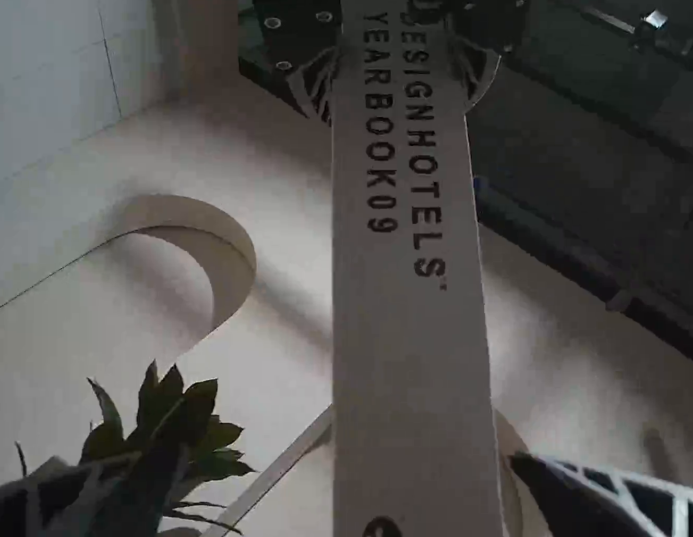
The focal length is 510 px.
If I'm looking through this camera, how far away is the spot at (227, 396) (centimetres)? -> Looks like 161.4 centimetres.
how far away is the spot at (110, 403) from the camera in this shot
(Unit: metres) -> Looks like 1.363 metres.
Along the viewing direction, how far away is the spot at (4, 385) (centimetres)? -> Roughly 171.1 centimetres from the viewpoint.
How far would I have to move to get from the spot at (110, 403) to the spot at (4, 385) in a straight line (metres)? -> Roughly 0.674 metres in a straight line.
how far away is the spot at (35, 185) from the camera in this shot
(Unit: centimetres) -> The depth is 211.8 centimetres.
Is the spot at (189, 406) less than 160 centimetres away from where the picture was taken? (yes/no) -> Yes.
